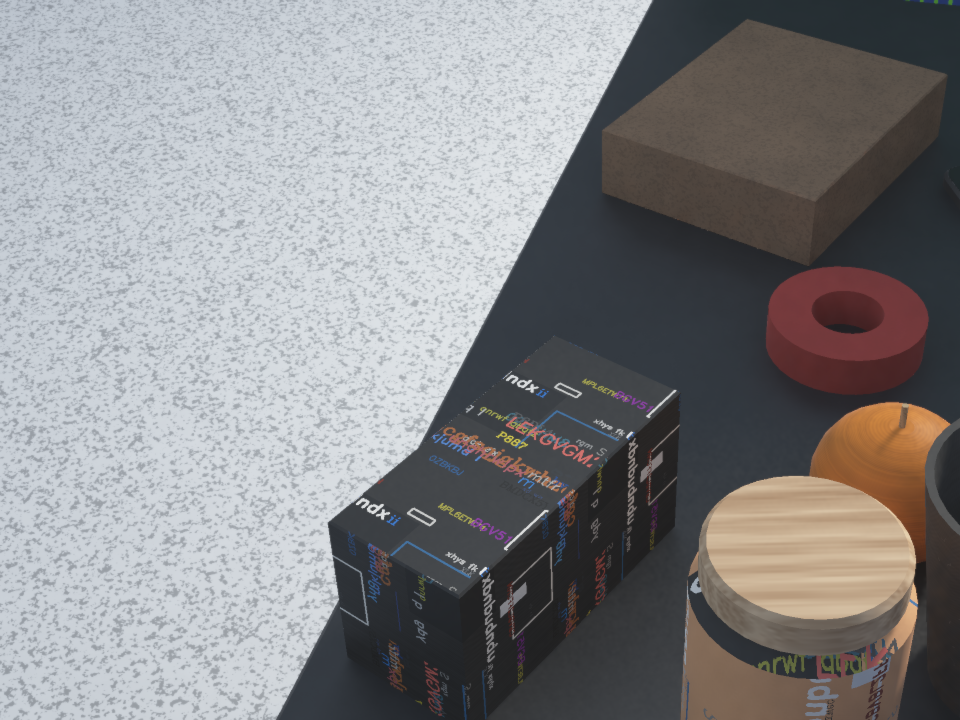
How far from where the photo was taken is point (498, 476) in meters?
0.550

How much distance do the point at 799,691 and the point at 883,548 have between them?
4.9cm

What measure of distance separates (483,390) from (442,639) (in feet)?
0.624

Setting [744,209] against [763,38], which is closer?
[744,209]

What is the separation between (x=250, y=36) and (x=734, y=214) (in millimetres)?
1801

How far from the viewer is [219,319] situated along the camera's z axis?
1875 millimetres

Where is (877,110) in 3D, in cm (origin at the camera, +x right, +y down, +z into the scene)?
(20.3, -12.7, 79.8)

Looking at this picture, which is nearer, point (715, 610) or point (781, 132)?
point (715, 610)

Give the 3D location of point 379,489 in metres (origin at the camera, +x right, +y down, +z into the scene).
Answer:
(-0.035, 0.045, 0.548)

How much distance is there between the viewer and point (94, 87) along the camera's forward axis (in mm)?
2344

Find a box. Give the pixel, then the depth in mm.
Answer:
(506, 528), 530 mm

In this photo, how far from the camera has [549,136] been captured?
2172mm

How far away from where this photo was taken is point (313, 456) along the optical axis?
1676 millimetres

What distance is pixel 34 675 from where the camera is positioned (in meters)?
1.456

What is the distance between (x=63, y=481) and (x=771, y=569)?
1.319m

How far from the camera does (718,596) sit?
0.455m

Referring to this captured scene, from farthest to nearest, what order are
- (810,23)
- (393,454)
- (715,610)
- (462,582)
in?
(393,454), (810,23), (462,582), (715,610)

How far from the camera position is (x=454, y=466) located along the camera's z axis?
21.87 inches
